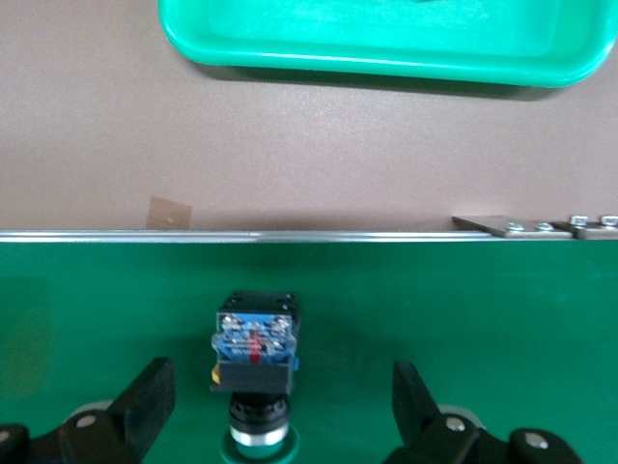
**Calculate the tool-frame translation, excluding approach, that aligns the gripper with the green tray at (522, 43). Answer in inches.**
right: 5.5; up: 6.6

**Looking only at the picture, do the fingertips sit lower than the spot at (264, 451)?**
no

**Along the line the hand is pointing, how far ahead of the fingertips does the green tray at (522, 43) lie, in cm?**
8.0

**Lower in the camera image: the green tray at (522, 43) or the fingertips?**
the fingertips

